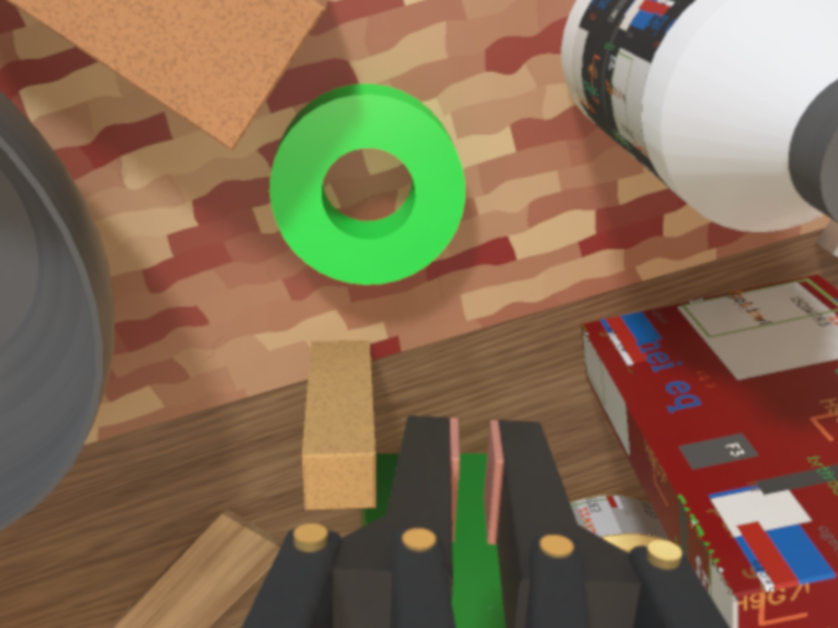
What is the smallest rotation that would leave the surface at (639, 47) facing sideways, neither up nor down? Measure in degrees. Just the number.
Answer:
0
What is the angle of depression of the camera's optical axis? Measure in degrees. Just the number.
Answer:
64
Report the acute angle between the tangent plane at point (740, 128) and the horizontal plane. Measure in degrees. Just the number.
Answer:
59
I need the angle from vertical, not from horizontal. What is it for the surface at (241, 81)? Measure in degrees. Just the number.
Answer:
90
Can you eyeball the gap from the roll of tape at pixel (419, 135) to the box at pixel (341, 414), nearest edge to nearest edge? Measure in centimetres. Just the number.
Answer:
3.2
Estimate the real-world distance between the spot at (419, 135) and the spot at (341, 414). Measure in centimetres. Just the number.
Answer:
9.6
